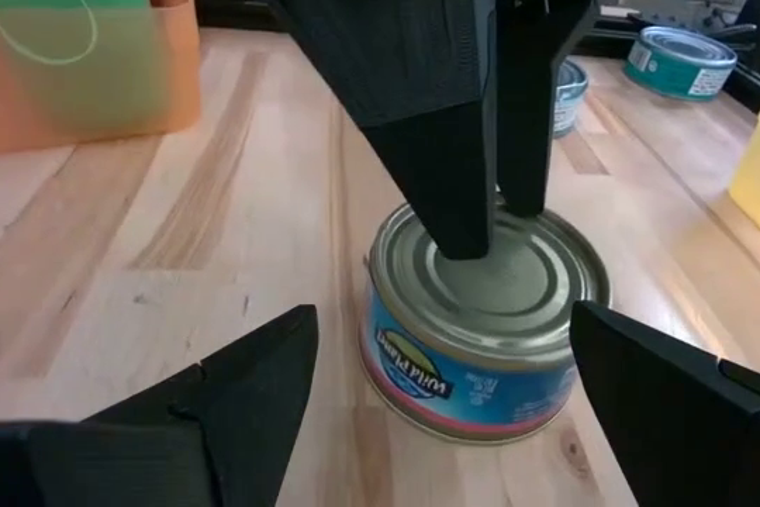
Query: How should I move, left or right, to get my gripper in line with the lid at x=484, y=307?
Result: right
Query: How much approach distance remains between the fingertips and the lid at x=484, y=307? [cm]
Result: 2.6 cm
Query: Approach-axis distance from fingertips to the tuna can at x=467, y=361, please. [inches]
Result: 0.4 in
